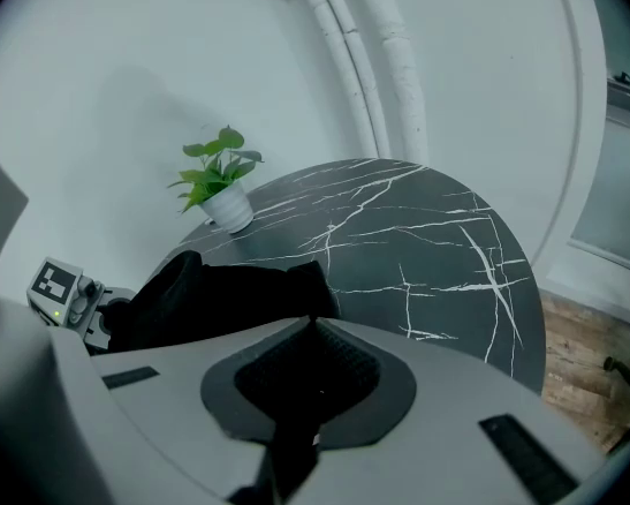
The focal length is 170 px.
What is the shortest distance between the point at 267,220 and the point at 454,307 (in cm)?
33.8

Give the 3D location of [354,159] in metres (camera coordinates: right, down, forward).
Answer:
(0.111, -0.260, 0.444)

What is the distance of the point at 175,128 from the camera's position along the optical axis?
40.2 cm

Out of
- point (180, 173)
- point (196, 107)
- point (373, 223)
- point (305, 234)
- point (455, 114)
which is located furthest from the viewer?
point (196, 107)

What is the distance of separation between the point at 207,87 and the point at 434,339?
846mm

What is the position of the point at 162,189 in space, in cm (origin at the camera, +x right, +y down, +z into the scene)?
(-51.0, -19.9, 45.0)

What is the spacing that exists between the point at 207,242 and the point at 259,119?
527 millimetres

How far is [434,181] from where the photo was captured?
23.8 cm

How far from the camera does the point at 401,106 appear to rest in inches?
14.94

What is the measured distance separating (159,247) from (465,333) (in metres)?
0.766

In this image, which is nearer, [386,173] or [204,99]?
[386,173]

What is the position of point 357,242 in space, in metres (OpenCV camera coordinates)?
(0.053, -0.012, 0.212)

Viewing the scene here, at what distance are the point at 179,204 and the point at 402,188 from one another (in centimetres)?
66.7

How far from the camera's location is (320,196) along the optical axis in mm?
344

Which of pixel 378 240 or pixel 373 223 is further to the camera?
pixel 373 223

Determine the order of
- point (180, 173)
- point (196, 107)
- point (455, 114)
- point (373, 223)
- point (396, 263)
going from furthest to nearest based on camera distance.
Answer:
point (196, 107)
point (455, 114)
point (180, 173)
point (373, 223)
point (396, 263)

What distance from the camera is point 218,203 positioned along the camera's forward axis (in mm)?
315

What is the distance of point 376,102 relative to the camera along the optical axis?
16.99 inches

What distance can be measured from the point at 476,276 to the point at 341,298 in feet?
0.417

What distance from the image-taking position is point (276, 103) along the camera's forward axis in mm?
571

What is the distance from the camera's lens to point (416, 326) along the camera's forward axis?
0.397 feet

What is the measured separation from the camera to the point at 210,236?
0.433m

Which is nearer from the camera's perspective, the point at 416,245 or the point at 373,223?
the point at 416,245
